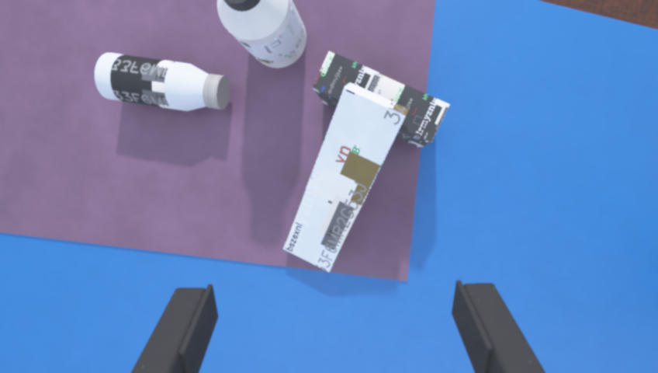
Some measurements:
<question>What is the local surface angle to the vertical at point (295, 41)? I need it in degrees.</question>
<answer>0</answer>
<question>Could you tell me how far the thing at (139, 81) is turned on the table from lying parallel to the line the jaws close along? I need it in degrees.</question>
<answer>10</answer>
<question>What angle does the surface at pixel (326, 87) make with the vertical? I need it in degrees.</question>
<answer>89</answer>
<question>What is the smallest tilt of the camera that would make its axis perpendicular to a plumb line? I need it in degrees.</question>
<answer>83</answer>
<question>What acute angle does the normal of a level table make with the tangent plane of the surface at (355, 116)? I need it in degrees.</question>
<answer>63</answer>
